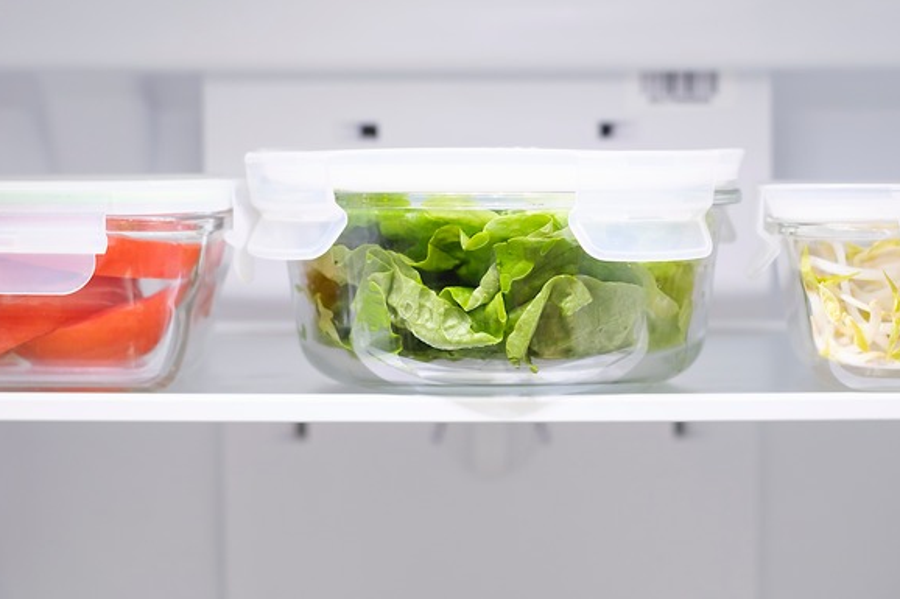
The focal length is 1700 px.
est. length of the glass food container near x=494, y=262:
152 mm
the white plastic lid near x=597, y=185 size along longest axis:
158 mm
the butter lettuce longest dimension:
129 mm
